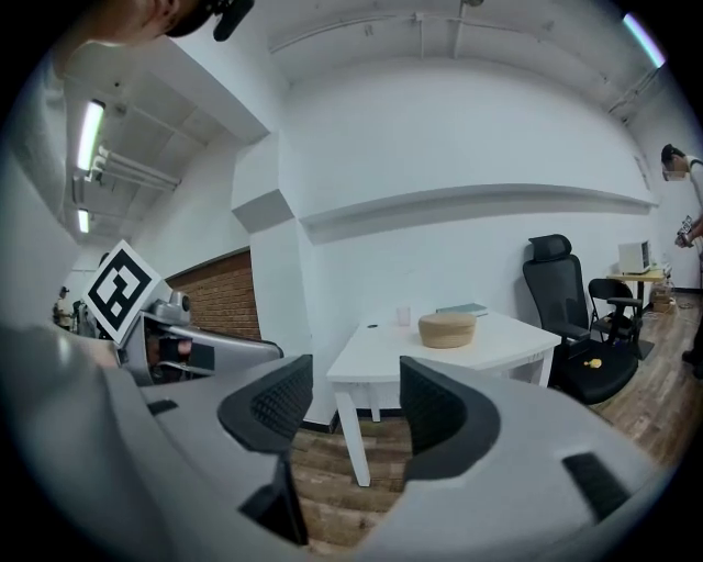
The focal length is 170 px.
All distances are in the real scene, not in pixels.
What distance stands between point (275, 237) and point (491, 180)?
1.417 metres

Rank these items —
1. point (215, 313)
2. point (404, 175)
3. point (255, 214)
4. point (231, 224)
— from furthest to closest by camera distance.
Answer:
point (215, 313)
point (231, 224)
point (255, 214)
point (404, 175)

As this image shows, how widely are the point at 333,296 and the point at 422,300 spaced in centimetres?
58.5

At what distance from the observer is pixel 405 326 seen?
0.858m

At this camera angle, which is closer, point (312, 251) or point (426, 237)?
point (426, 237)

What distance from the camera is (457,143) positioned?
2.573 feet

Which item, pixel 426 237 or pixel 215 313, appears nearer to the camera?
pixel 426 237

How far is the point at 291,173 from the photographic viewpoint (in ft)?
3.213

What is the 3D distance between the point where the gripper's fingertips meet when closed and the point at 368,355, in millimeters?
546

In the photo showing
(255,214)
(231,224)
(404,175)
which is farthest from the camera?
(231,224)

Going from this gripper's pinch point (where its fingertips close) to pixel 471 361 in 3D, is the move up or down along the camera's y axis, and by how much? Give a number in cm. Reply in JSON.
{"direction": "down", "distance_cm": 20.5}

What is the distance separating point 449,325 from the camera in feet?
1.706

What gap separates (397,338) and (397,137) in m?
1.191

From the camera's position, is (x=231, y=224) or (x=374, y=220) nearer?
(x=374, y=220)

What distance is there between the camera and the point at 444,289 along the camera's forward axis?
95.9 cm

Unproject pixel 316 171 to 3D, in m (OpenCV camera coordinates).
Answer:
(-0.238, -0.691, 0.984)

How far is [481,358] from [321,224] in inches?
45.27

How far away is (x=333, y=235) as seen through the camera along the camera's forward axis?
1.126m

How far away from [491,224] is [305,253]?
1251 mm

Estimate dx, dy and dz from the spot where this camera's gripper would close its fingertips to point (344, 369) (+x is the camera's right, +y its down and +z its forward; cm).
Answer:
(-2.1, 25.7, 39.6)

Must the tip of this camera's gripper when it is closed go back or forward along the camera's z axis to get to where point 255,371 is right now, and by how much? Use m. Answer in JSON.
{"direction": "back", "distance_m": 0.039}

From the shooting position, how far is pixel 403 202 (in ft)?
3.217

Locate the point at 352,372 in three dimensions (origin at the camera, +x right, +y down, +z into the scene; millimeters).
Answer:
(-2, 306, 476)

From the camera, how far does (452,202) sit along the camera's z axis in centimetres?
94.7

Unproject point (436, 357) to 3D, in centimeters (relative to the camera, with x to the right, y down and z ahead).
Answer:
(27.5, 26.8, 47.7)

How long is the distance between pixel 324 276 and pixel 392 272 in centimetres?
46.1

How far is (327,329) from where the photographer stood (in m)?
1.128
